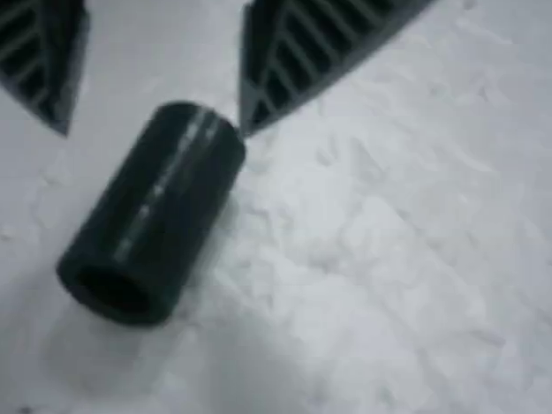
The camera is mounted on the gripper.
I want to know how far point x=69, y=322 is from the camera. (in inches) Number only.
6.6
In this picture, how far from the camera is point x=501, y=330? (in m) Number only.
0.189
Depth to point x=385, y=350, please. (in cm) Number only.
18.2
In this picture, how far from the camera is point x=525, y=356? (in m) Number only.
0.189
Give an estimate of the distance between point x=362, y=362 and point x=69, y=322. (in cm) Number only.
12.8
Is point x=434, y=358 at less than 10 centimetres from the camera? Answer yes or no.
no
